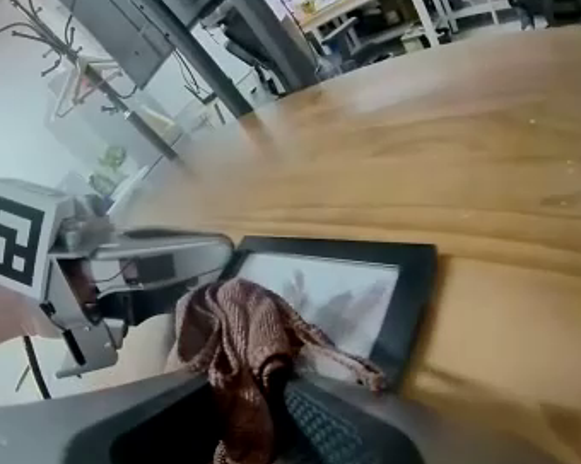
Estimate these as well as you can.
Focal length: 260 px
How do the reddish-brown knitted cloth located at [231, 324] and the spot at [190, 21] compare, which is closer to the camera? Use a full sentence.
Of the reddish-brown knitted cloth located at [231, 324] and the spot at [190, 21], nearest the camera position is the reddish-brown knitted cloth located at [231, 324].

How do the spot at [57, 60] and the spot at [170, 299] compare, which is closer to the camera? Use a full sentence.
Of the spot at [57, 60] and the spot at [170, 299], nearest the camera position is the spot at [170, 299].

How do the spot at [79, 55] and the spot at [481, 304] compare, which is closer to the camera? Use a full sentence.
Of the spot at [79, 55] and the spot at [481, 304], nearest the camera position is the spot at [481, 304].

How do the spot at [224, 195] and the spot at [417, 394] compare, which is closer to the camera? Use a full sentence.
Of the spot at [224, 195] and the spot at [417, 394], nearest the camera position is the spot at [417, 394].

